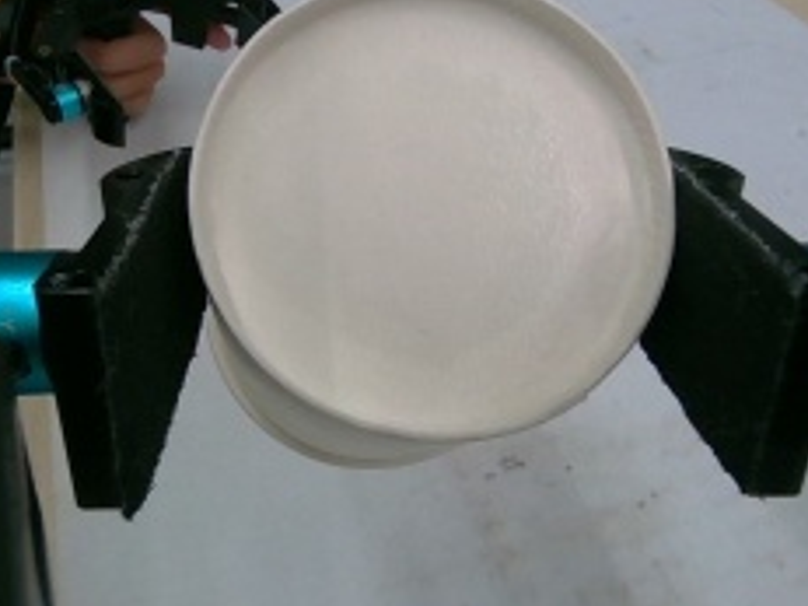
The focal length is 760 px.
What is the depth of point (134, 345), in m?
0.082
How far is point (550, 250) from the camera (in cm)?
9.5
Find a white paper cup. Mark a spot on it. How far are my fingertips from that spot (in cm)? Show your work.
Where the fingertips would meet: pixel (413, 288), depth ≈ 11.2 cm
White paper cup: pixel (431, 176), depth ≈ 9.6 cm
Forward = object depth − fingertip depth = 9.6 − 11.2 = -1.6 cm
Right of the fingertips ≈ 0.1 cm
Down from the fingertips ≈ -1.5 cm
Straight-line distance = √(forward² + right² + down²) = √((-1.6)² + 0.1² + (-1.5)²) = 2.2 cm
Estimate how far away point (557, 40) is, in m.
0.099
